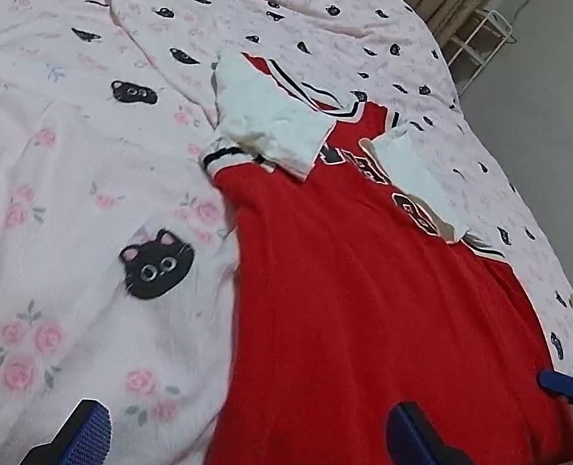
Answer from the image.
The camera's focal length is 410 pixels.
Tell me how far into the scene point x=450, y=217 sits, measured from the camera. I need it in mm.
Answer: 406 millimeters.
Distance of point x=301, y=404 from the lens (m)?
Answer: 0.146 meters.
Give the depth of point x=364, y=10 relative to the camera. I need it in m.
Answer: 0.851 meters.
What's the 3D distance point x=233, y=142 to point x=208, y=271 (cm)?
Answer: 11.9 centimeters.
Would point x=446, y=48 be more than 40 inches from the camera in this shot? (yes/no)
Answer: Yes.
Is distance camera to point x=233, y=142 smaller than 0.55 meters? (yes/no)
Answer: Yes.
